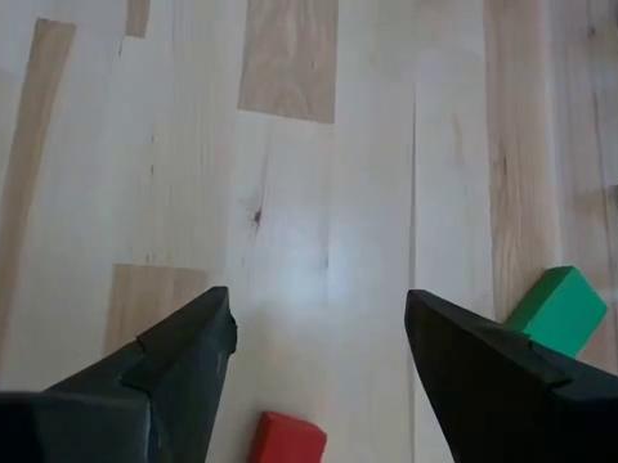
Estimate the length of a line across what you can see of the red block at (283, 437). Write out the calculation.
Real size ≈ 2.8 cm
Endpoints: (254, 437), (326, 437)
Size in pixels = 326 − 254 = 72 px
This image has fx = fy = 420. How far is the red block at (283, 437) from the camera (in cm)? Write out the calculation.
Distance = focal length × real size / size in pixels = 420 × 2.8 / 72 = 16.3 cm
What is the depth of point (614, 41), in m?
0.257
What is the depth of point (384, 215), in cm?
19.7
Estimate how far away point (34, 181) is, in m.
0.162
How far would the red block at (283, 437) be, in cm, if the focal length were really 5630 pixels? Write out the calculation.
Distance = focal length × real size / size in pixels = 5630 × 2.8 / 72 = 218.9 cm
